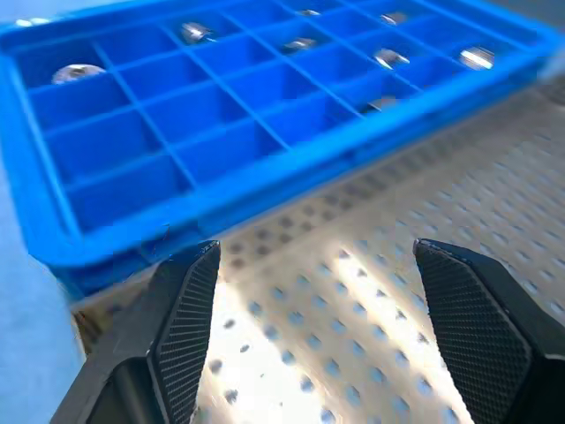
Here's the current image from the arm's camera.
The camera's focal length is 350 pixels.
Operator: What is the distance between the camera and pixel (177,44)?
Robot: About 0.297 meters
Operator: Depth to pixel (498,124), please.
Robot: About 0.283 meters
Operator: Determine the distance from pixel (419,200) to pixel (472,202).
Robot: About 0.037 meters
Operator: What's the extra depth of pixel (334,236) beyond pixel (298,357)?
Robot: About 0.043 meters
Operator: Distance of pixel (419,200) from camera < 0.4 meters? Return a boolean.
Robot: True
